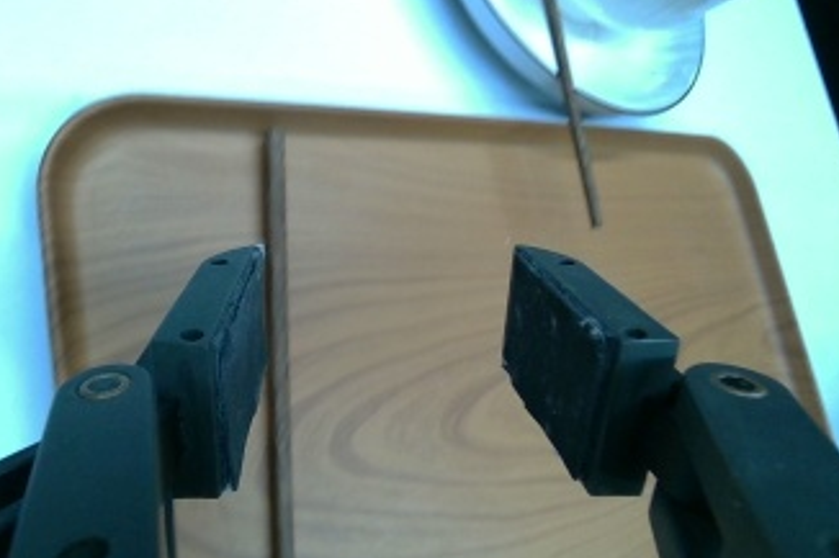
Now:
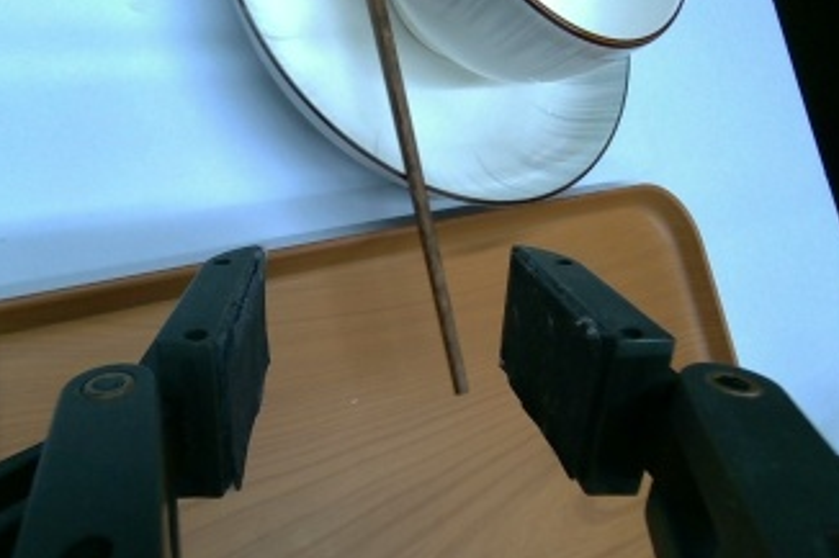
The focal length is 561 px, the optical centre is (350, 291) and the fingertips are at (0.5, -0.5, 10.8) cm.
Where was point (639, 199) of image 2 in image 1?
[706, 149]
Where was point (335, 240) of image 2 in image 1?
[497, 120]
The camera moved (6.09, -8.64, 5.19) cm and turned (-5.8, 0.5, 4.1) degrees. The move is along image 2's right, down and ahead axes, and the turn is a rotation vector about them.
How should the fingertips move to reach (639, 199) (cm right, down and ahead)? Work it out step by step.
Match in image 1: (706, 149)
Lens distortion: small
Corrected for the turn = (706, 149) rotated by (5.8, -0.5, -4.1) degrees = (698, 62)
Disparity in y = 62 − 199 = -137 px
Pixels from centre = 62 − 291 = -229 px
Depth = (focal length × move down − pixels from centre × move ahead) / disparity = (561 × (-8.64) − (-229) × 5.19) / (-137) = (-4847.04 − (-1188.51)) / (-137) = -3658.53 / (-137) = 26.7 cm
Right of the camera = (x − centre x) × depth / focal length = (639 − 350) × 26.7 / 561 = 13.8 cm
Down from the camera = (y − centre y) × depth / focal length = (199 − 291) × 26.7 / 561 = -4.4 cm
Offset = (right, down, depth) − fingertips = (13.8, -4.4, 26.7) − (0.5, -0.5, 10.8) = (13.3, -3.9, 15.9) cm
Is that point where the fingertips would close? no
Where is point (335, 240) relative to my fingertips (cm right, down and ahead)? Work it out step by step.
Match in image 1: (497, 120)
Lens distortion: small
Corrected for the turn = (497, 120) rotated by (5.8, -0.5, -4.1) degrees = (482, 46)
Disparity in y = 46 − 240 = -194 px
Pixels from centre = 46 − 291 = -245 px
Depth = (focal length × move down − pixels from centre × move ahead) / disparity = (561 × (-8.64) − (-245) × 5.19) / (-194) = (-4847.04 − (-1271.55)) / (-194) = -3575.49 / (-194) = 18.4 cm
Right of the camera = (x − centre x) × depth / focal length = (335 − 350) × 18.4 / 561 = -0.5 cm
Down from the camera = (y − centre y) × depth / focal length = (240 − 291) × 18.4 / 561 = -1.7 cm
Offset = (right, down, depth) − fingertips = (-0.5, -1.7, 18.4) − (0.5, -0.5, 10.8) = (-1.0, -1.2, 7.6) cm
Is that point where the fingertips would close? no
